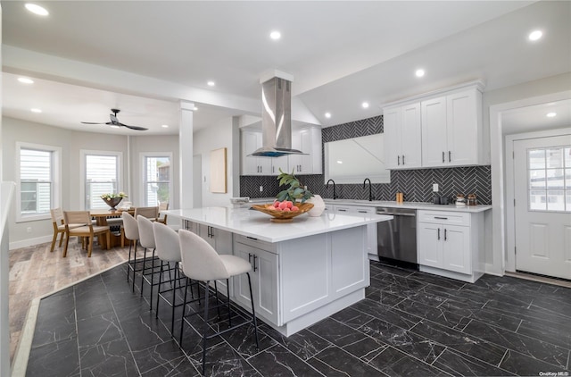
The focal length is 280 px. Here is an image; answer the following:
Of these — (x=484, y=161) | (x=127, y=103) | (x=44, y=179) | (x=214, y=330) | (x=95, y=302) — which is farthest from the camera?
(x=44, y=179)

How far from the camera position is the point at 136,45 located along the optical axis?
2.94m

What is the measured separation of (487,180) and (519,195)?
47 cm

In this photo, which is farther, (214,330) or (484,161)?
(484,161)

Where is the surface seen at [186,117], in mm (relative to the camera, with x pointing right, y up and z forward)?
(-1443, 1038, 4102)

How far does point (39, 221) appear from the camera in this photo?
609 centimetres

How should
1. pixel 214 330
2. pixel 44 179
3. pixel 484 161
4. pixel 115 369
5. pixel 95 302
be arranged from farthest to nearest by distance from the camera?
pixel 44 179, pixel 484 161, pixel 95 302, pixel 214 330, pixel 115 369

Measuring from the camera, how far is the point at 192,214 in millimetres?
3205

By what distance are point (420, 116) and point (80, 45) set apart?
421 cm

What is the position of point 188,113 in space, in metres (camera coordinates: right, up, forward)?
(-1.43, 1.11, 4.14)

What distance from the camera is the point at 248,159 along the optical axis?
19.1 ft

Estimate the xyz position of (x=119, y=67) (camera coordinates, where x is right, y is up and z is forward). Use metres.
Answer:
(-2.02, 1.48, 3.43)

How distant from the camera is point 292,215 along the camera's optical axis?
259 cm

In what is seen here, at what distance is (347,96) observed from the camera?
4562 mm

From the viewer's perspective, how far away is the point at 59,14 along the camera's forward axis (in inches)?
95.3

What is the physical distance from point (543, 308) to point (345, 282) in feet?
6.26

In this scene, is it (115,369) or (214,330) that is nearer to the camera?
(115,369)

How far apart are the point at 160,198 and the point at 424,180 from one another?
679 centimetres

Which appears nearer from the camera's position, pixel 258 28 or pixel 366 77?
pixel 258 28

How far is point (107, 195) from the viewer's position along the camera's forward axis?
6.01 meters

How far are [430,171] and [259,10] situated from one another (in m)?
3.32

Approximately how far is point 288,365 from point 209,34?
301cm

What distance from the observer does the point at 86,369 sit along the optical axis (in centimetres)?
197
